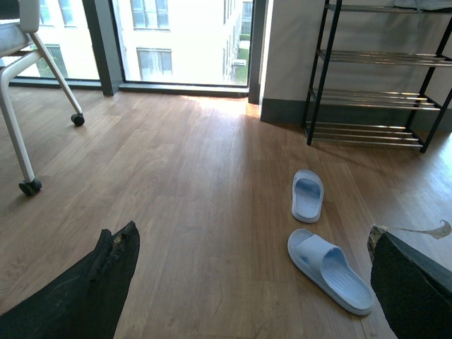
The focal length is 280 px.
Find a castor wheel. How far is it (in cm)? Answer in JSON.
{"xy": [30, 188], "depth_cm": 88.8}
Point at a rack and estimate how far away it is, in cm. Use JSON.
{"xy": [405, 102], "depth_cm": 124.5}
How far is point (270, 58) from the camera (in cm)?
124.6
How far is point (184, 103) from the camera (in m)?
1.618
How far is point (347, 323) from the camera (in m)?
0.578
